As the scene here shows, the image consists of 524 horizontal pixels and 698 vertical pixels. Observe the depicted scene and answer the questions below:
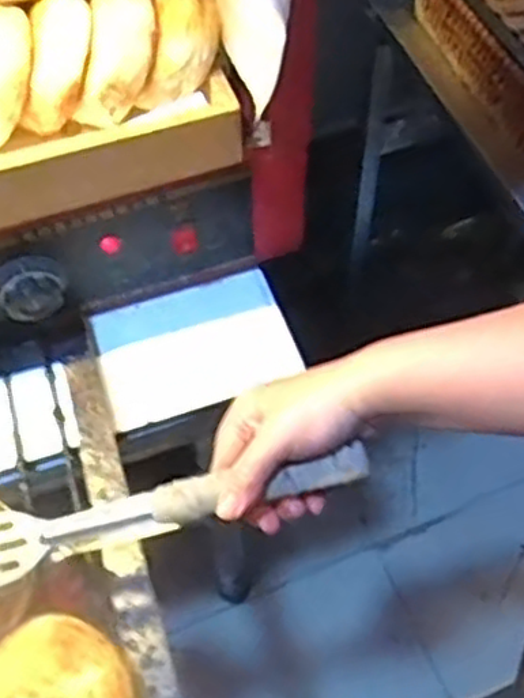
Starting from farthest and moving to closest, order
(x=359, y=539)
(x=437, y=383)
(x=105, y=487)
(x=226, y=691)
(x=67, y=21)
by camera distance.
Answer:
(x=359, y=539) > (x=226, y=691) > (x=105, y=487) > (x=67, y=21) > (x=437, y=383)

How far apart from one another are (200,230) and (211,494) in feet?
0.785

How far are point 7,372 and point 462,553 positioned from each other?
1003 millimetres

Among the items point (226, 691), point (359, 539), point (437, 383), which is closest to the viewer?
point (437, 383)

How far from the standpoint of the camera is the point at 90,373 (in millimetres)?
672

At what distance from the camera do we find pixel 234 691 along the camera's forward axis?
4.354 feet

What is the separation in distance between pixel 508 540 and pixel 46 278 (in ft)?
3.549

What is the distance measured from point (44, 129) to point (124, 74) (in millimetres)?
73

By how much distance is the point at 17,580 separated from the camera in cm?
52.2

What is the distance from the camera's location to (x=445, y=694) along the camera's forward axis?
4.584 feet

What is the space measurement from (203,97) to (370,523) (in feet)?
3.389

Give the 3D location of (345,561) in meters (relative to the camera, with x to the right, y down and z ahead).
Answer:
(0.140, 0.356, 1.442)

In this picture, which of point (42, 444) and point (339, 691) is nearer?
point (42, 444)

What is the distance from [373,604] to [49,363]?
3.053ft

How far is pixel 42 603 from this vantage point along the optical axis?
553mm

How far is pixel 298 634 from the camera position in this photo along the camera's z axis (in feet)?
4.571

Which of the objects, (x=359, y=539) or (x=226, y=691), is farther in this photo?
(x=359, y=539)

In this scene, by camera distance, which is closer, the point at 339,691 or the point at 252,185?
the point at 252,185

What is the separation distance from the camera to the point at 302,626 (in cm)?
140.1

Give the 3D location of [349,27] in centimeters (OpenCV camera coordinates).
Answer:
(12.8, -47.2, 122.1)

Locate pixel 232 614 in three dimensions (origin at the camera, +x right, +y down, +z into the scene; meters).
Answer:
(-0.047, 0.420, 1.371)

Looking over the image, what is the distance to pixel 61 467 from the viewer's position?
0.641m

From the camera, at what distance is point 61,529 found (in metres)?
0.520
